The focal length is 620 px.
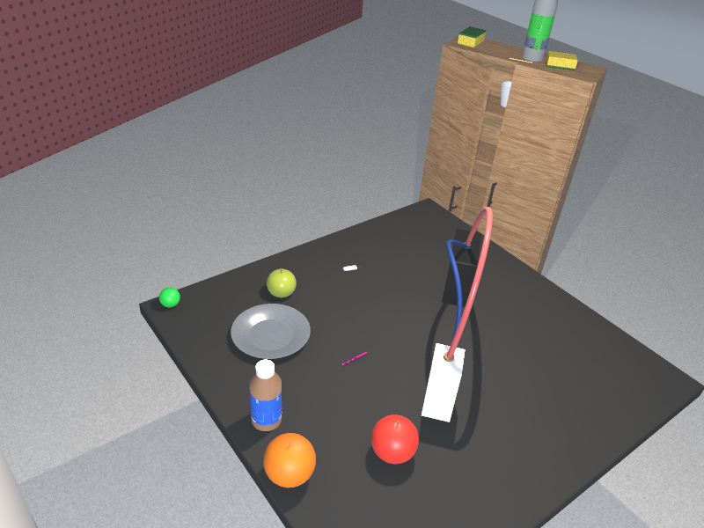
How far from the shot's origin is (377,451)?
994 mm

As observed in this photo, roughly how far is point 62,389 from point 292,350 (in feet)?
4.327

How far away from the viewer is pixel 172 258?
8.978ft

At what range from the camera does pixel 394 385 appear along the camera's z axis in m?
1.151

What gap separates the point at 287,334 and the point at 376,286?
24.9 cm

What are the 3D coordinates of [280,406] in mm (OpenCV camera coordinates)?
(-120, 238, 1037)

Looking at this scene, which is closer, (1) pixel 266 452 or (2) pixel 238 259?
(1) pixel 266 452

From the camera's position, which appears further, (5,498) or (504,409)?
(504,409)

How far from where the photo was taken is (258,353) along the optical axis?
46.26 inches

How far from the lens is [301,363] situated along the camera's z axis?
1178 mm

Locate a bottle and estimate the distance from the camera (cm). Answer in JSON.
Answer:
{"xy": [266, 397], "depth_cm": 99.8}

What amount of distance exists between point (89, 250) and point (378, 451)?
7.076 ft

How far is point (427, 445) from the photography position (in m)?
1.050

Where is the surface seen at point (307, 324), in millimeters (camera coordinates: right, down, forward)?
(-89, 121, 1242)

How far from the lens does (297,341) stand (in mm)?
1210

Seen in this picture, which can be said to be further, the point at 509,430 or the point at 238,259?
the point at 238,259

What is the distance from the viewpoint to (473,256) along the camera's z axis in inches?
50.91

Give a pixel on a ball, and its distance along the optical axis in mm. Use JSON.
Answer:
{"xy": [169, 297], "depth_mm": 1251}

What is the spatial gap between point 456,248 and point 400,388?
1.105ft

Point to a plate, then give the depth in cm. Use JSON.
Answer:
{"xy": [270, 331], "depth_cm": 123.6}
